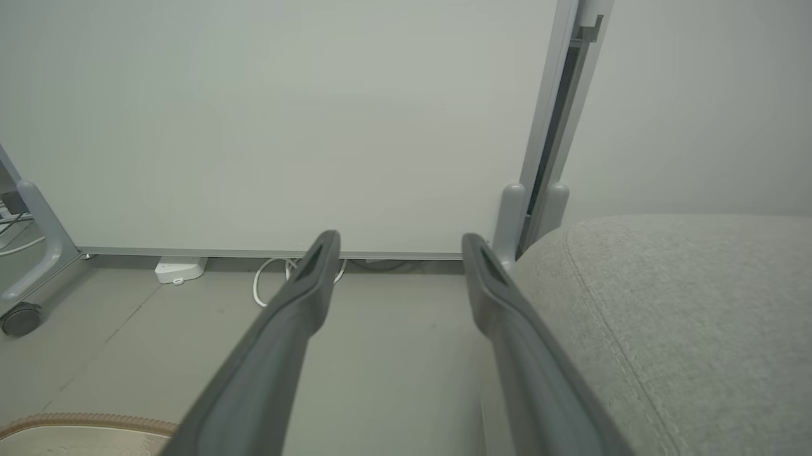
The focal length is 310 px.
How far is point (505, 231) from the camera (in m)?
0.60
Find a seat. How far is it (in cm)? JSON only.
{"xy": [698, 304], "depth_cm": 17.5}
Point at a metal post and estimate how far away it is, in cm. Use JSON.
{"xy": [539, 190], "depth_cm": 56.3}
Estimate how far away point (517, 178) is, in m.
0.55
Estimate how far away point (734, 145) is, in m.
0.49
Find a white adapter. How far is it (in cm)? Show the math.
Location: (179, 269)
Edge pixels: (154, 270), (204, 270)
Apparent size = 204 - 154 = 50 px
Physical size ≈ 10.3 cm
Distance from the camera = focal length * physical size / apparent size = 310 * 10.3 / 50 = 63.9 cm
